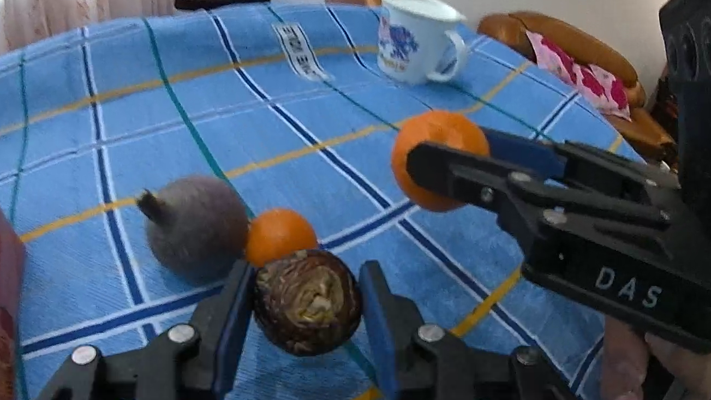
Please compute the straight-line distance between the dark brown wrinkled fruit at (308, 307) and the grey-purple round fruit at (196, 231). Answer in mm. Answer in JSON.
=> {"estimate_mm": 61}
How broad is the dark brown wrinkled fruit at (308, 307)? Answer in mm. Answer in JSON.
=> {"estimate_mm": 36}
Give the depth of the dark brown wrinkled fruit at (308, 307) relative to the camera. Answer in mm. Answer in JSON.
=> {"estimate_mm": 99}
How far is the grey-purple round fruit at (196, 231) from me, looking through this camera? Answer in mm. Answer in JSON.
=> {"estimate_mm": 134}
